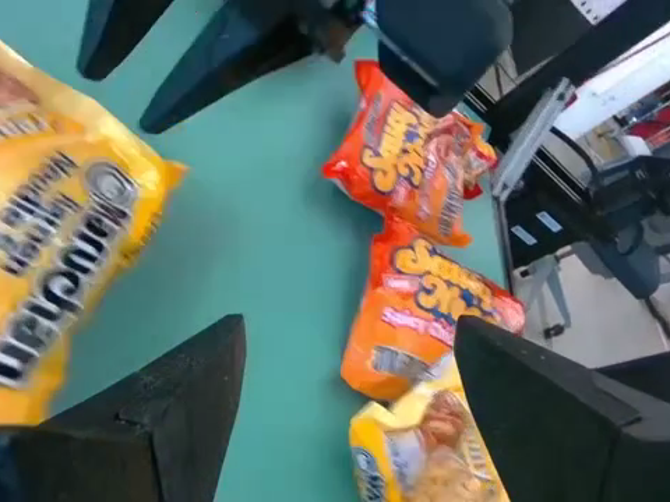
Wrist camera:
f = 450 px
Q1. Determine the distance from the surface at (533,400) to the surface at (52,296). [cm] Leave out the unit.
A1. 13.7

Q2. depth from camera for the surface at (589,332)
[cm] Leave out the unit.
A2. 236.6

Q3. Is the surface at (533,400) more than 20 centimeters from where the picture was taken?
A3. nope

